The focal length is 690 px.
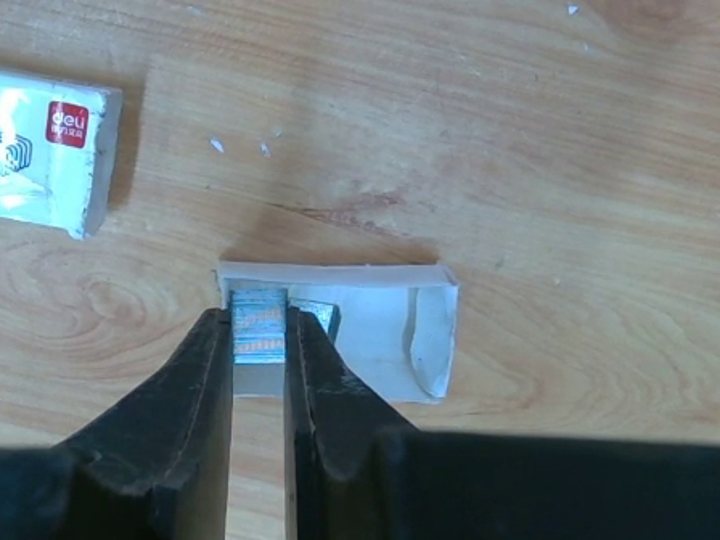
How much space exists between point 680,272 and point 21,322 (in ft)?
0.535

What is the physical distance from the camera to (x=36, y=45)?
0.140 meters

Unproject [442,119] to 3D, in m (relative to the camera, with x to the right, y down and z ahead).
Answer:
(0.018, -0.034, 0.159)

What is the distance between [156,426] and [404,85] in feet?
0.329

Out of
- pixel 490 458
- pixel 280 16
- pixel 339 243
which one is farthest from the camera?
pixel 339 243

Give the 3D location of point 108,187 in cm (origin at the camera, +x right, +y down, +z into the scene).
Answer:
(-5.7, -1.9, 14.9)

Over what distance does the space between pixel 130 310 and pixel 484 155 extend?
0.092 meters

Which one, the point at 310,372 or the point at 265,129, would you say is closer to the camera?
the point at 310,372

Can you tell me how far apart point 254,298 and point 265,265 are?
0.011 metres

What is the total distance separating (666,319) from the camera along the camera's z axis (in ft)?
0.610

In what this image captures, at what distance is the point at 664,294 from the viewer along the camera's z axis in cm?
18.3

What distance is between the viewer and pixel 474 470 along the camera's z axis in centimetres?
3.5

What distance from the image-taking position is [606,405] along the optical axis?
0.634 feet

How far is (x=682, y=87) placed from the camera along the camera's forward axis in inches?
6.48

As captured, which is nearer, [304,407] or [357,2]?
[304,407]

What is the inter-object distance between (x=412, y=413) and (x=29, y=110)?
120 millimetres

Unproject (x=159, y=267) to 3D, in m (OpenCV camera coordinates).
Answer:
(-0.048, -0.001, 0.162)

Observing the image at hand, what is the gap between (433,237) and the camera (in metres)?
0.169

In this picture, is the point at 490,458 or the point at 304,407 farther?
the point at 304,407

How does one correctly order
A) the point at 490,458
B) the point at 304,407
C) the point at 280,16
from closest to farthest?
the point at 490,458, the point at 304,407, the point at 280,16

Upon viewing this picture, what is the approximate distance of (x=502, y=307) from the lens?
17.8 centimetres

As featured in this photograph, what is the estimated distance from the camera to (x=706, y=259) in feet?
0.595

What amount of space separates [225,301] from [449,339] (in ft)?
0.175
